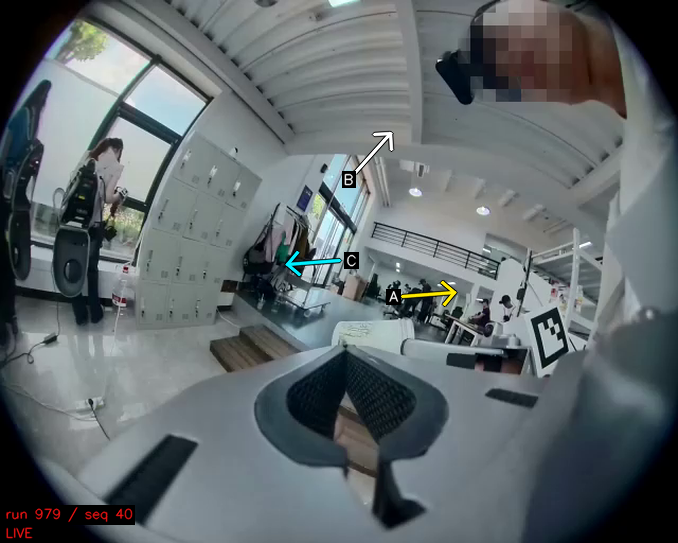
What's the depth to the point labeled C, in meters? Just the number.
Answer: 2.58
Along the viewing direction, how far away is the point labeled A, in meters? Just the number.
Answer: 6.92
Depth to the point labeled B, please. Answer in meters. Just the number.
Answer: 1.47
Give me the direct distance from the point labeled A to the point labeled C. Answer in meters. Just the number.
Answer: 7.97
